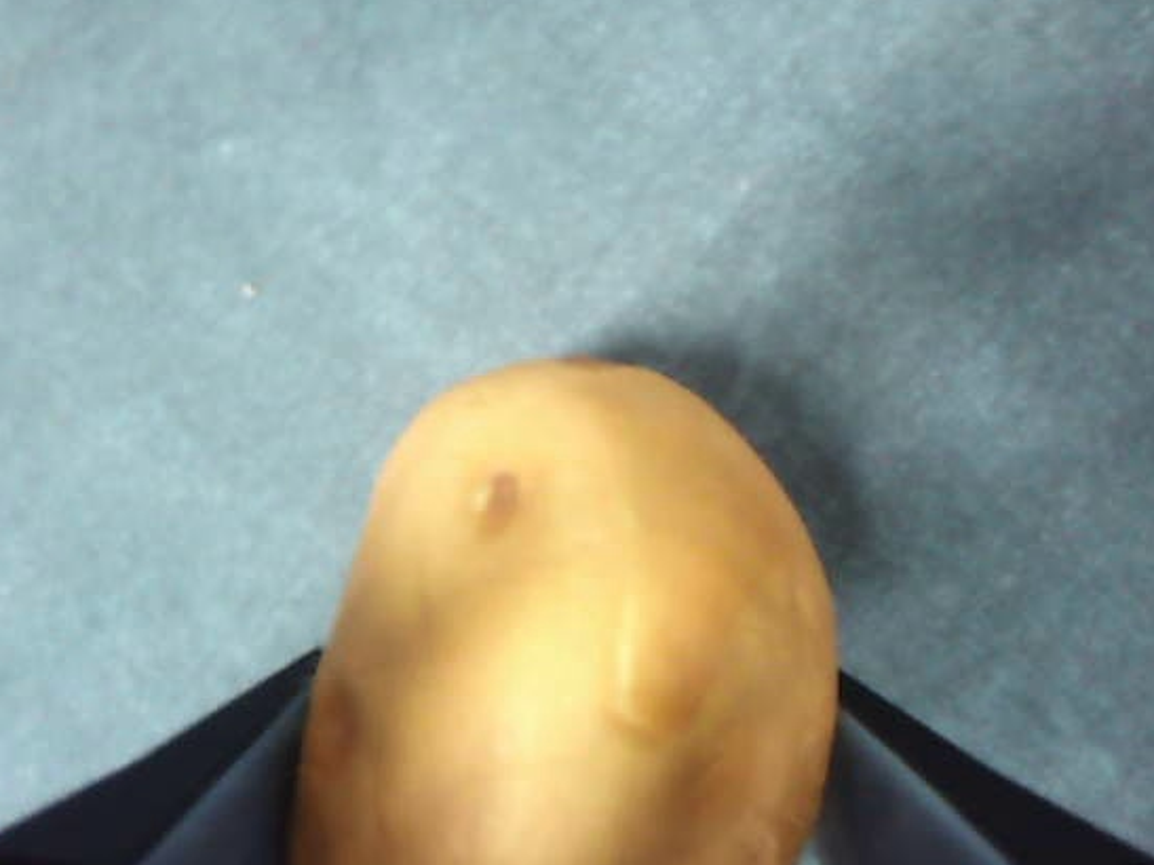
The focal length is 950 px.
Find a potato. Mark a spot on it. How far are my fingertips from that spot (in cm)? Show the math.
Where the fingertips would meet: pixel (570, 673), depth ≈ 13.4 cm
Potato: pixel (577, 688), depth ≈ 8.0 cm
Ahead = object depth − fingertip depth = 8.0 − 13.4 = -5.4 cm
Right of the fingertips ≈ 0.1 cm
Down from the fingertips ≈ -0.9 cm
Distance = √(ahead² + right² + down²) = √((-5.4)² + 0.1² + (-0.9)²) = 5.5 cm
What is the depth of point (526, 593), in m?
0.085
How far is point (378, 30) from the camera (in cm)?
14.0
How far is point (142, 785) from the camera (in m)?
0.090
